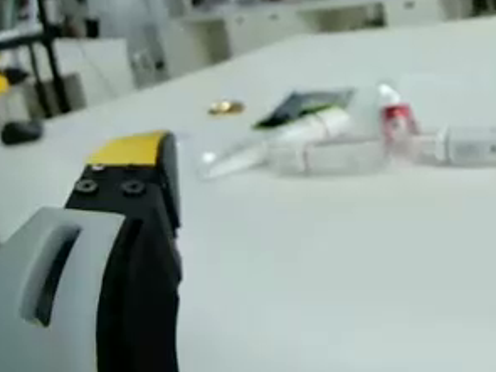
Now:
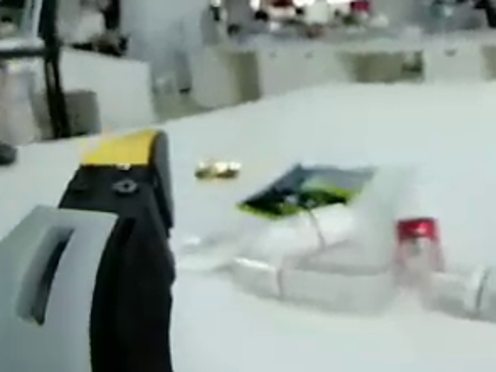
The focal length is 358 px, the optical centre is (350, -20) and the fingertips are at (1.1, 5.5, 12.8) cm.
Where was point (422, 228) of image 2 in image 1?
[398, 111]
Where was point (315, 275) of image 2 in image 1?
[331, 149]
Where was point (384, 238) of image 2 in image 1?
[372, 128]
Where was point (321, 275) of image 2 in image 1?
[336, 147]
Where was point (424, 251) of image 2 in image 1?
[403, 124]
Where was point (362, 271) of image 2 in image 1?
[363, 140]
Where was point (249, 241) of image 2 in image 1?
[272, 141]
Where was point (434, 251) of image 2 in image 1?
[409, 122]
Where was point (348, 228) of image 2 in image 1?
[345, 122]
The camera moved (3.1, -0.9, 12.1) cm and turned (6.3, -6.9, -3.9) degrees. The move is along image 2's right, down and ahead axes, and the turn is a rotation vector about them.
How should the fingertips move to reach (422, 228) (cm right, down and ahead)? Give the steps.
Match in image 1: (398, 111)
Lens distortion: too large to triangulate
Depth by eye ≈ 23.8 cm
Right of the camera ≈ 6.0 cm
Down from the camera ≈ 20.3 cm
Offset = (right, down, depth) - fingertips = (6.0, 20.3, 23.8) - (1.1, 5.5, 12.8) = (4.9, 14.8, 11.0) cm
Would closing now pinch that exact spot? no
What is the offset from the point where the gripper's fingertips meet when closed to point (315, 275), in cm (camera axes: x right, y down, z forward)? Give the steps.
Match in image 1: (331, 149)
Lens distortion: too large to triangulate
Depth by eye ≈ 19.2 cm
Right of the camera ≈ -2.5 cm
Down from the camera ≈ 21.3 cm
Offset = (right, down, depth) - fingertips = (-2.5, 21.3, 19.2) - (1.1, 5.5, 12.8) = (-3.6, 15.8, 6.4) cm
Would closing now pinch that exact spot? no
